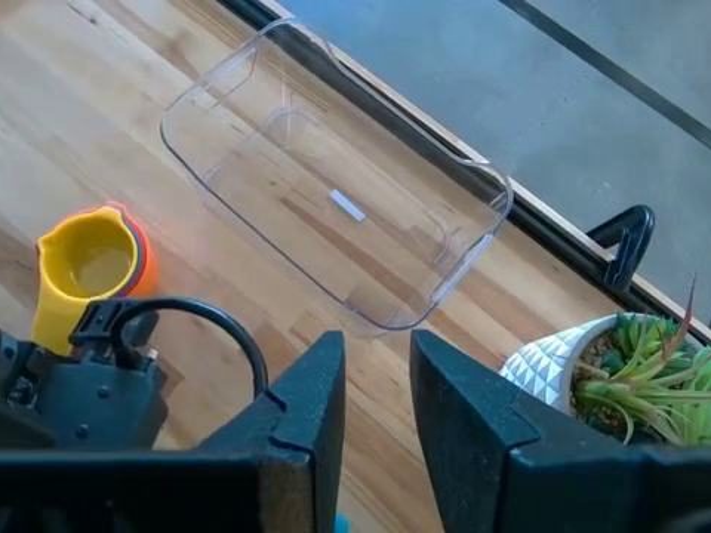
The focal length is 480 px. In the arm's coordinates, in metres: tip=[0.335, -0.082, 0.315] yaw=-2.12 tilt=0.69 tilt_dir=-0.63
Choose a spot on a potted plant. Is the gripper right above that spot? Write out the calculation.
Potted plant: at (621, 372)
Going straight down, the gripper lands at: (322, 409)
Gap right in the picture ≈ 0.187 m
Gap up in the picture ≈ 0.020 m
Picture right, in the arm's axes = (cos(yaw), sin(yaw)) = (cos(-2.12), sin(-2.12)) = (-0.522, -0.853)
Picture up, in the arm's axes = (-sin(yaw), cos(yaw)) = (0.853, -0.522)
Move = gap right × picture right + gap up × picture up = 0.187 × (-0.522, -0.853) + 0.020 × (0.853, -0.522) = (-0.081, -0.170) m
Goal = tip + move = (0.335, -0.082) + (-0.081, -0.170) = (0.254, -0.252) m
Length of the move = √((-0.081)² + (-0.170)²) = 0.188 m
Lined up (within 0.02 m)? 0.188 ≥ 0.02, so no
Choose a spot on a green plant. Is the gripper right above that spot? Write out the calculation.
Green plant: at (691, 393)
Going straight down, the gripper lands at: (322, 409)
Gap right in the picture ≈ 0.211 m
Gap up in the picture ≈ 0.005 m
Picture right, in the arm's axes = (cos(yaw), sin(yaw)) = (cos(-2.12), sin(-2.12)) = (-0.522, -0.853)
Picture up, in the arm's axes = (-sin(yaw), cos(yaw)) = (0.853, -0.522)
Move = gap right × picture right + gap up × picture up = 0.211 × (-0.522, -0.853) + 0.005 × (0.853, -0.522) = (-0.106, -0.183) m
Goal = tip + move = (0.335, -0.082) + (-0.106, -0.183) = (0.229, -0.265) m
Length of the move = √((-0.106)² + (-0.183)²) = 0.211 m
Lined up (within 0.02 m)? 0.211 ≥ 0.02, so no
